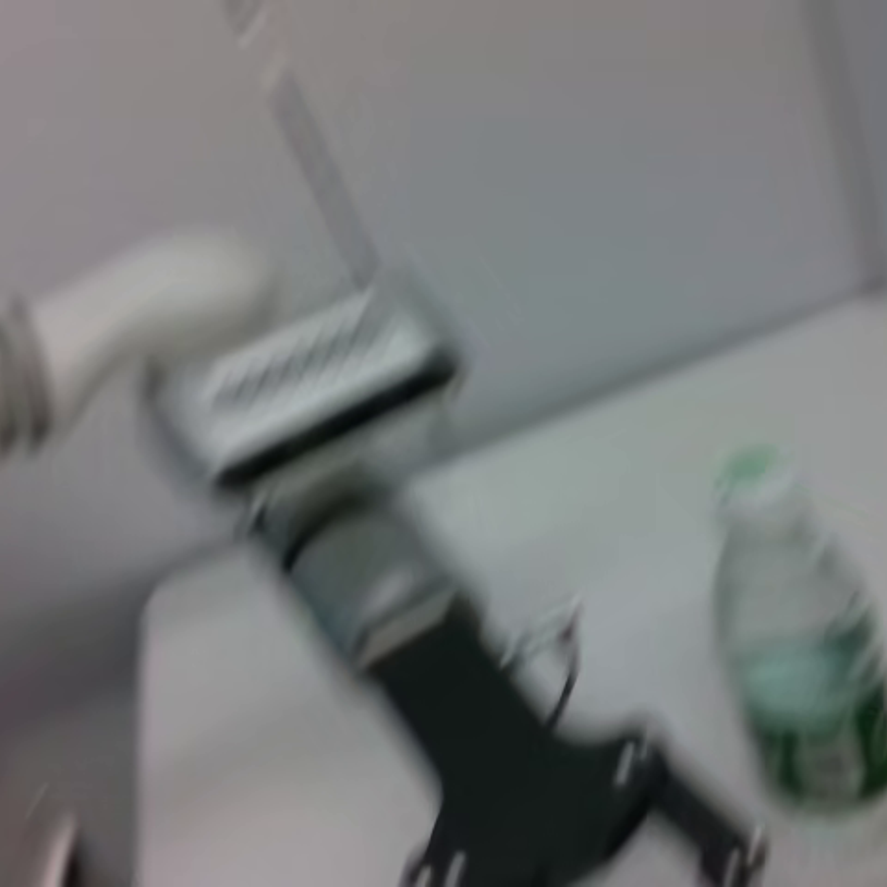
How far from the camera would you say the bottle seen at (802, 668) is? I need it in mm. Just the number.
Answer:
406
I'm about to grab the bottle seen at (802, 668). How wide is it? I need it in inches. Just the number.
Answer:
2.2
